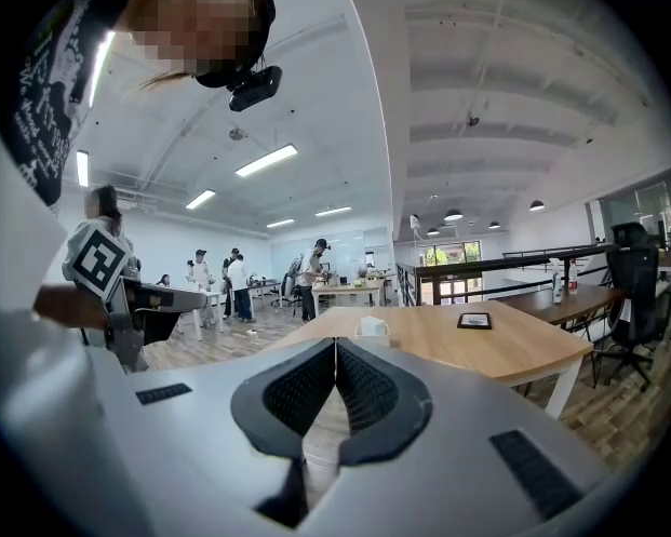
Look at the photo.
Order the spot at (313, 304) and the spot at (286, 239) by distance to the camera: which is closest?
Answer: The spot at (313, 304).
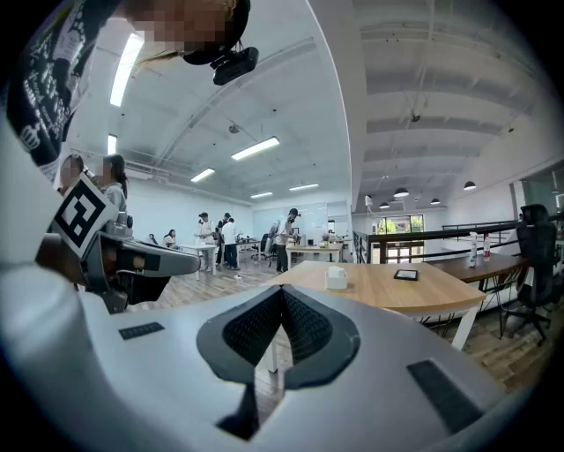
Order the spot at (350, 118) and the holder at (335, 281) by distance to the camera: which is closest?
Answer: The holder at (335, 281).
